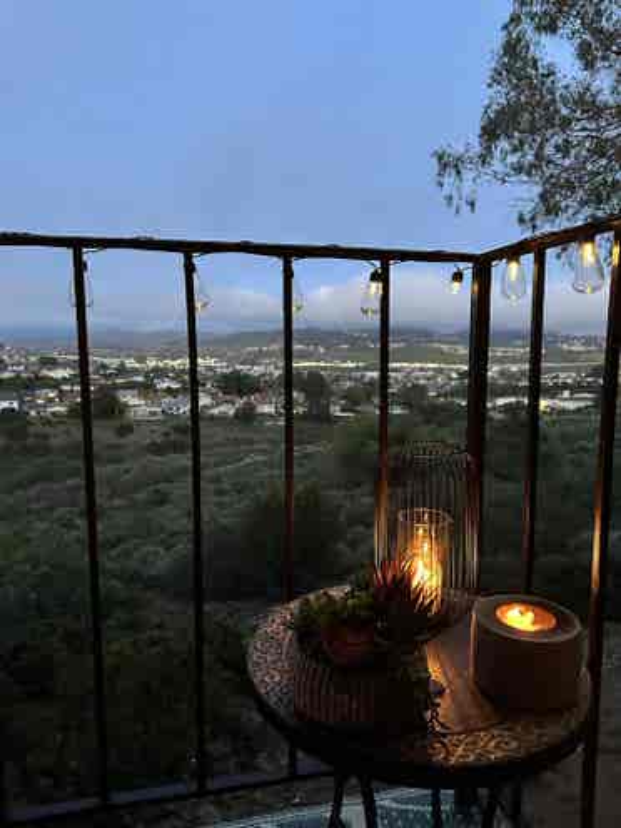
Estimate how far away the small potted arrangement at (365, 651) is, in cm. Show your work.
Edge pixels: (374, 573), (374, 731)
True size ≈ 21.6 cm
Apparent size = 731 - 573 = 158 px
Focal length ≈ 550 px
Depth = focal length · true size / apparent size = 550 · 21.6 / 158 = 75.2 cm
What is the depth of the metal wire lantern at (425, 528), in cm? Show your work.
Edge pixels: (445, 443), (444, 609)
True size ≈ 31.2 cm
Apparent size = √((445 - 444)² + (609 - 443)²) = 166 px
Depth = focal length · true size / apparent size = 550 · 31.2 / 166 = 103.4 cm
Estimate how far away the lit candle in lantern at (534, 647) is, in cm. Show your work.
Edge pixels: (528, 595), (528, 713)
True size ≈ 17.5 cm
Apparent size = 713 - 595 = 118 px
Depth = focal length · true size / apparent size = 550 · 17.5 / 118 = 81.6 cm
